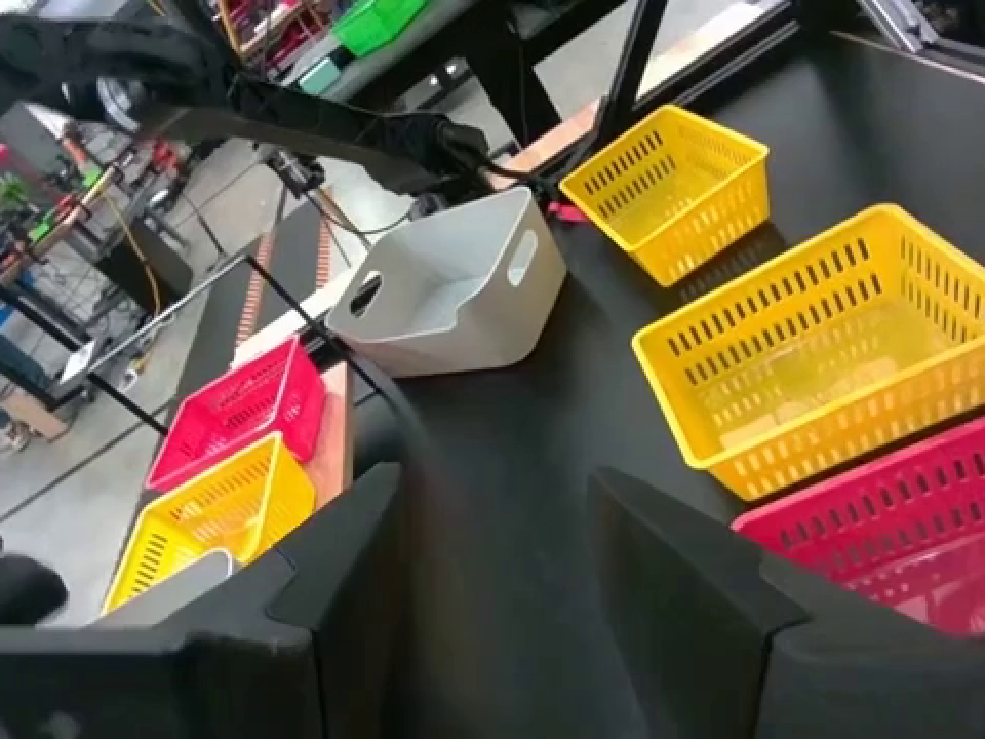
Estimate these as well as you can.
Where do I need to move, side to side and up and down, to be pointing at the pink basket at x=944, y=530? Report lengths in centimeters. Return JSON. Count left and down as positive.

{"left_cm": -20.2, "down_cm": 9.9}

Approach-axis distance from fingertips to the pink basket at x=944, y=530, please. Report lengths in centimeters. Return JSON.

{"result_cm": 14.1}

